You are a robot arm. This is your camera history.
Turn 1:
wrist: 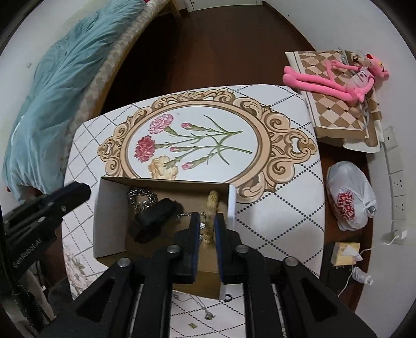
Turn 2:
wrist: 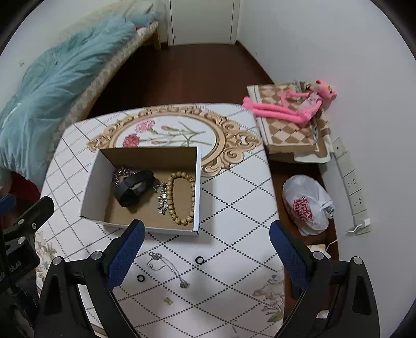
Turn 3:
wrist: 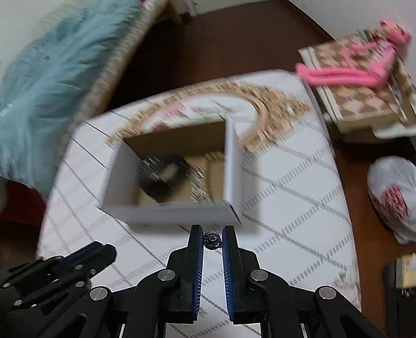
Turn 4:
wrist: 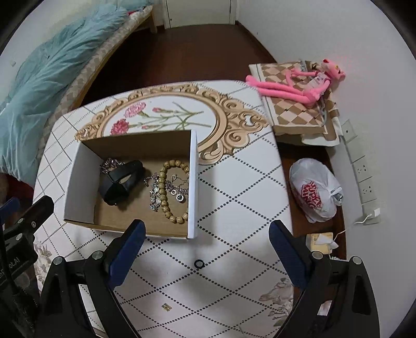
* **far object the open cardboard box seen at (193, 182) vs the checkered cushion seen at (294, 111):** checkered cushion
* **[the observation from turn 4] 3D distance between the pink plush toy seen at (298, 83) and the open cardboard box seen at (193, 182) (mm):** 807
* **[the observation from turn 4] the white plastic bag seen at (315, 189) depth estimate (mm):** 491
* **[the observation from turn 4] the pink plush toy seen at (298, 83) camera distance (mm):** 607
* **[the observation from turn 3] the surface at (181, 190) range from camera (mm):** 324
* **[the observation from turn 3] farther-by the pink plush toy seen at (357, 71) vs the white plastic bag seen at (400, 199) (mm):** 189
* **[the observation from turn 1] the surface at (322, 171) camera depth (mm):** 578
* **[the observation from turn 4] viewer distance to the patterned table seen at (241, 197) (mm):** 223
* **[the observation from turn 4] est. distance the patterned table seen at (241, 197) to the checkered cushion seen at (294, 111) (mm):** 544
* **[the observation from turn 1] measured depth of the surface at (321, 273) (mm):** 470
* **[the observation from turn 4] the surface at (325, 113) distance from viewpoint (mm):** 535
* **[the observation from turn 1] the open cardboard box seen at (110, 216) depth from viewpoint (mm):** 201
